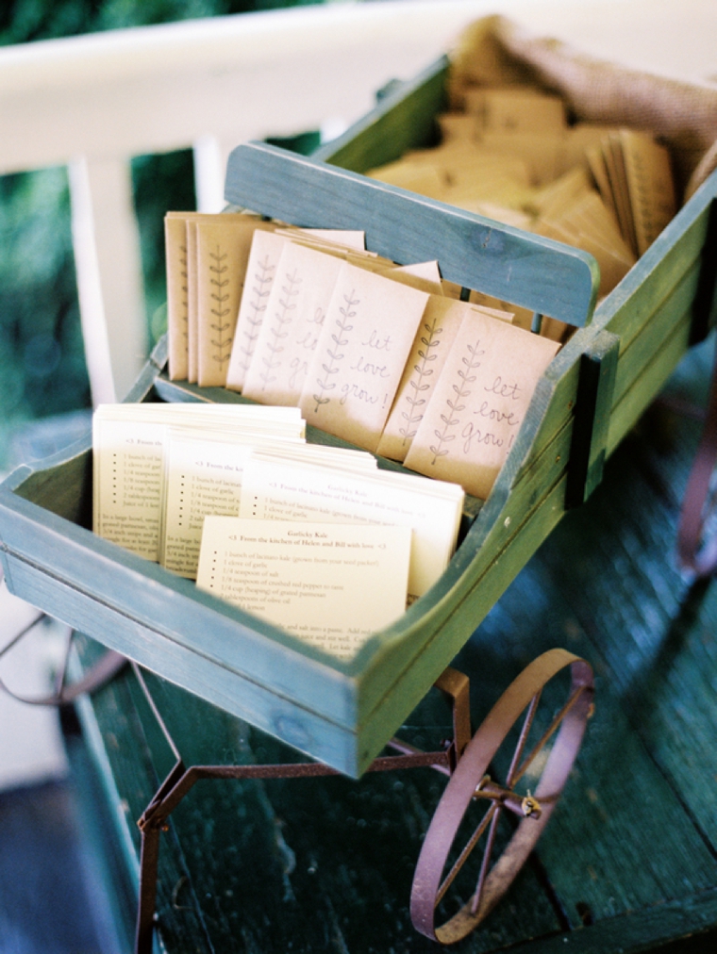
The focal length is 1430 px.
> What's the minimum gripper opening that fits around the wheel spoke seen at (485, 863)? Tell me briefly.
0.6 cm wide.
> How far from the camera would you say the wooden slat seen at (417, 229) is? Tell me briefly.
86.2 cm from the camera.
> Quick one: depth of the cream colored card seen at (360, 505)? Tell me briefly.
82.1 cm.
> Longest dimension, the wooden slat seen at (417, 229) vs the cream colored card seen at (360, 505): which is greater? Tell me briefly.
It's the wooden slat.
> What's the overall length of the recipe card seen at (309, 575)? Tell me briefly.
About 11.7 cm, I think.
